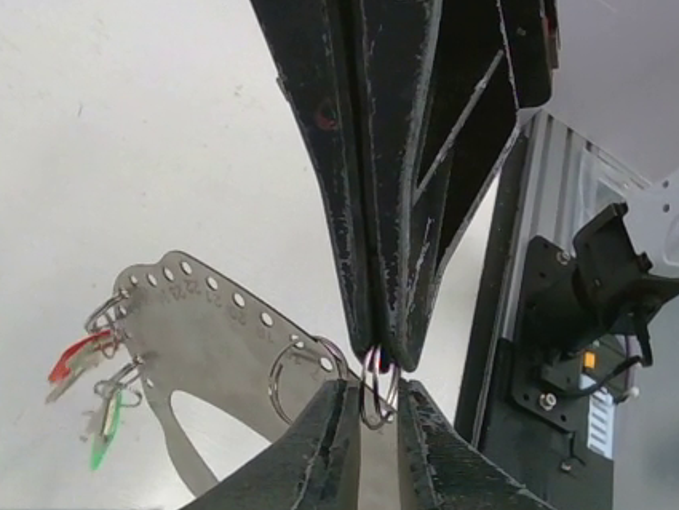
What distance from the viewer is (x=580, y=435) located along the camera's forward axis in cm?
56.0

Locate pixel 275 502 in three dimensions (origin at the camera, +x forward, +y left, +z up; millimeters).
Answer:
(80, 7, -29)

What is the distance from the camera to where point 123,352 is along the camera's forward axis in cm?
43.5

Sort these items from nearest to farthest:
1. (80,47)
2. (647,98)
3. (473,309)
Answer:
1. (80,47)
2. (473,309)
3. (647,98)

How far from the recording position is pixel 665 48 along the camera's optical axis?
695mm

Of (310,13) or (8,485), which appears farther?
(8,485)

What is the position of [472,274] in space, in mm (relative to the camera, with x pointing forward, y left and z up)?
(610, -118, -17)

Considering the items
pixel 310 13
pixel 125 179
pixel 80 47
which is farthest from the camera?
pixel 80 47

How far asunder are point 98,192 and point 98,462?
189 mm

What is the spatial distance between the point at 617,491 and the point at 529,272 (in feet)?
0.680

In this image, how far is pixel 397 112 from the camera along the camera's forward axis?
0.452ft

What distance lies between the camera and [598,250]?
0.535 m

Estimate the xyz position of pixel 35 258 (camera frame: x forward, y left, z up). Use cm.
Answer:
(43.8, 18.6, -0.3)

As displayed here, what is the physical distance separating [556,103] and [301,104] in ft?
2.282

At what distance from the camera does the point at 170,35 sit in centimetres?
59.5

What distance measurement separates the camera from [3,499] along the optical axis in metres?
0.359

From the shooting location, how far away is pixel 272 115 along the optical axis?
0.598 meters

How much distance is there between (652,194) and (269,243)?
283 millimetres

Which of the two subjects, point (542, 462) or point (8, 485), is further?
point (542, 462)

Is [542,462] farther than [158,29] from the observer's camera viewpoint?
No

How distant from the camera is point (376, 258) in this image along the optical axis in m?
0.144

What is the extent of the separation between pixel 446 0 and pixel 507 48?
0.070ft

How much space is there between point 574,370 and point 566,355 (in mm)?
14
